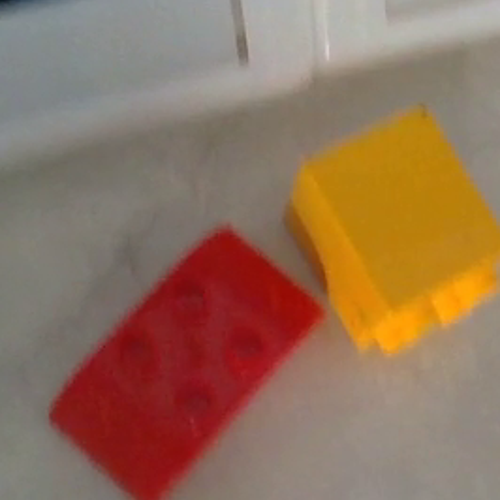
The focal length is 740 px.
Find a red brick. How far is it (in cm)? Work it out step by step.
Pixel: (185, 363)
Endpoints: (96, 461), (271, 264)
Size in the image = sqrt((271 - 96)^2 + (461 - 264)^2) = 264 px
Actual size: about 5.8 cm
Depth = focal length * actual size / size in the image = 740 * 5.8 / 264 = 16.3 cm
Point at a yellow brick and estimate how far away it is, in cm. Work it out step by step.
Pixel: (401, 222)
Endpoints: (322, 273), (476, 188)
Size in the image = sqrt((476 - 322)^2 + (273 - 188)^2) = 176 px
Actual size: about 3.9 cm
Depth = focal length * actual size / size in the image = 740 * 3.9 / 176 = 16.4 cm
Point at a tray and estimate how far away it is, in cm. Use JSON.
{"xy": [34, 81], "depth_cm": 14.4}
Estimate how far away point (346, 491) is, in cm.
17.4
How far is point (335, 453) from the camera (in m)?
0.18
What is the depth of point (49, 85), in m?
0.14
